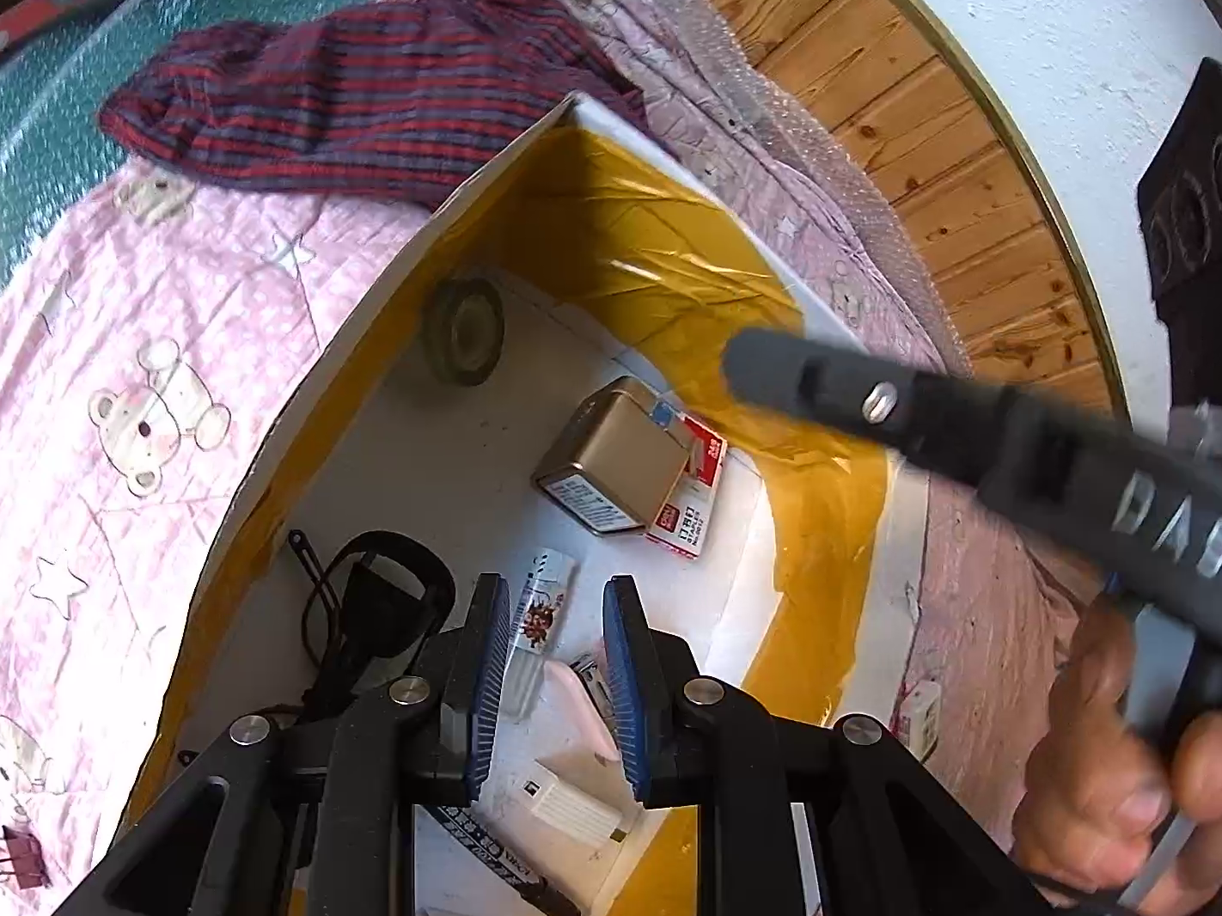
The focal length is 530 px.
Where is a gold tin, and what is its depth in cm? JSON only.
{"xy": [612, 461], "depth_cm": 21.4}
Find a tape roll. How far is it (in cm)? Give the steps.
Position in the image: (466, 332)
Endpoints: (460, 386), (464, 278)
Span in the image = √((464 − 460)² + (386 − 278)²) = 108 px
Actual span ≈ 4.7 cm
Depth = focal length × actual span / span in the image = 530 × 4.7 / 108 = 23.1 cm
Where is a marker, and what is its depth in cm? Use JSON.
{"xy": [507, 860], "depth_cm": 18.6}
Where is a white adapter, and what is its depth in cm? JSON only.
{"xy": [576, 809], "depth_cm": 19.0}
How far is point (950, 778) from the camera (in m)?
0.38
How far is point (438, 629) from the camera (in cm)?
19.5
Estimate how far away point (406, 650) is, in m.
0.20
